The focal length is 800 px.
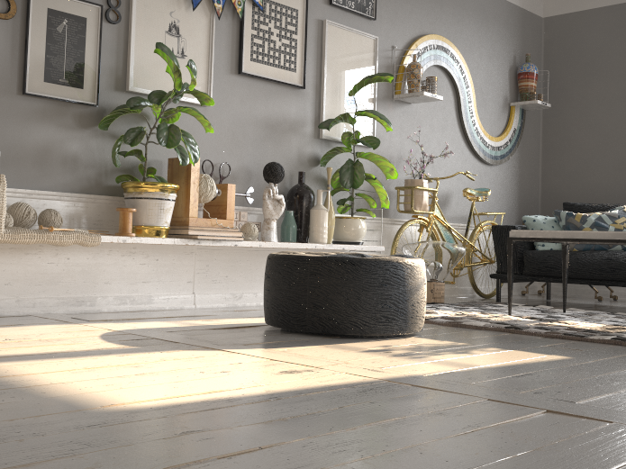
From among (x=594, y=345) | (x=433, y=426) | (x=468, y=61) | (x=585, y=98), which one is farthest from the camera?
(x=585, y=98)

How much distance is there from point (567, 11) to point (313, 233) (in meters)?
4.11

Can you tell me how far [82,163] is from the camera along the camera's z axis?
3960mm

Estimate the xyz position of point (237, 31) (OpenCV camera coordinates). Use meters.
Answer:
(-0.46, -1.23, 4.74)

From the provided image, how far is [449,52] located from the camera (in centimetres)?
643

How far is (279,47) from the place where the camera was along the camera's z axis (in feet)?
16.4

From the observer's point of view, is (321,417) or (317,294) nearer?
(321,417)

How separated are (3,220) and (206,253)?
1463mm

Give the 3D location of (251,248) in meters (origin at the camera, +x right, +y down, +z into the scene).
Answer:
(-0.38, 0.09, 4.86)

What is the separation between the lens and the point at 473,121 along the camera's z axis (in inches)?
264

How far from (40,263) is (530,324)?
97.3 inches

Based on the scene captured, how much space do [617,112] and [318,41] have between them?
3.28 m

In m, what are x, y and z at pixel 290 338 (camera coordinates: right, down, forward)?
(-0.09, 0.42, 3.23)

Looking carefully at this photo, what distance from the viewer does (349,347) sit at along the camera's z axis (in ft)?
9.96

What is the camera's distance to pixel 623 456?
5.19 feet

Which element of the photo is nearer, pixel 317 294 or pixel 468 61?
pixel 317 294

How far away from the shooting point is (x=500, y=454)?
156 centimetres

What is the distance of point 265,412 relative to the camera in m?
1.82

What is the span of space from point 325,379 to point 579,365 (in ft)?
3.38

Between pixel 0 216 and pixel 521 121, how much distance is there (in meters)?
5.22

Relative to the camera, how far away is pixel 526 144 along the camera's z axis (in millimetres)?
7476

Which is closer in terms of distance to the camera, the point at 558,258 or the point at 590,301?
the point at 558,258

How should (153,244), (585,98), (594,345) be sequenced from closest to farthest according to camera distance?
1. (594,345)
2. (153,244)
3. (585,98)
